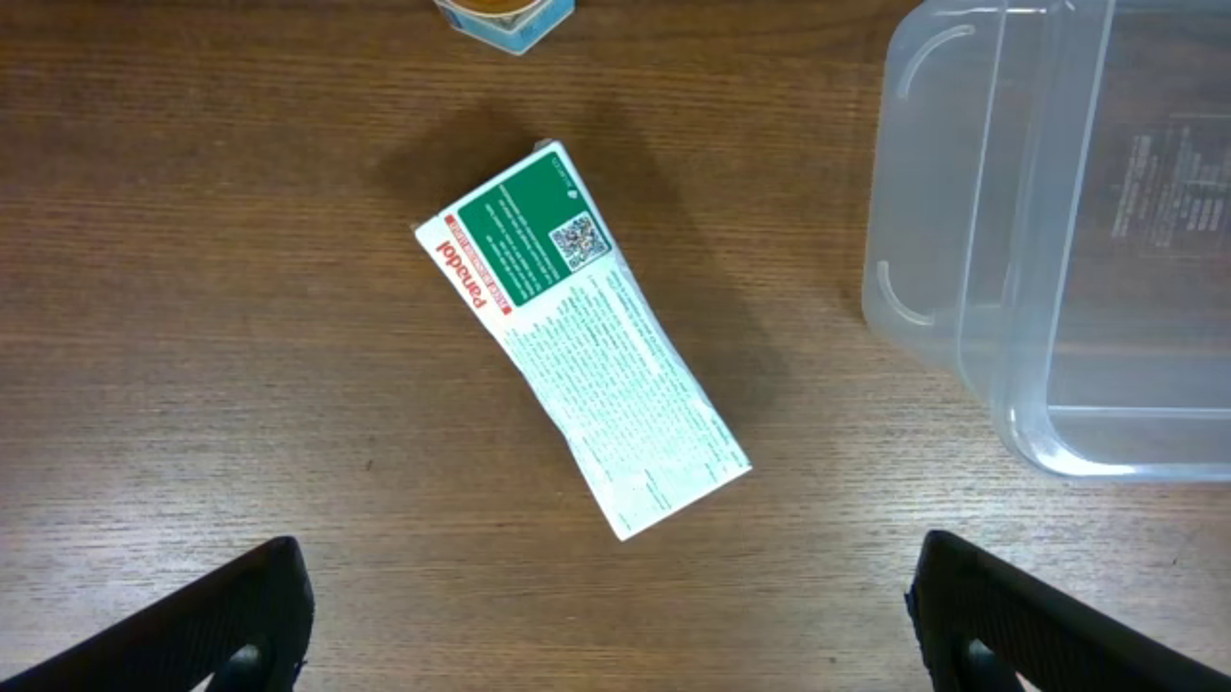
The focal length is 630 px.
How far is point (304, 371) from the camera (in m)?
0.219
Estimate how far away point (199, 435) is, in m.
0.222
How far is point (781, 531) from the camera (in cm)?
24.4
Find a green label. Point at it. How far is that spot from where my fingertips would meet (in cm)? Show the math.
Where the fingertips would meet: pixel (611, 569), depth ≈ 9.5 cm
Green label: pixel (531, 223), depth ≈ 18.5 cm
Ahead = object depth - fingertip depth = 18.5 - 9.5 = 9.0 cm
Right of the fingertips ≈ -2.4 cm
Down from the fingertips ≈ -7.1 cm
Straight-line distance = sqrt(ahead^2 + right^2 + down^2) = sqrt(9.0^2 + (-2.4)^2 + (-7.1)^2) = 11.7 cm
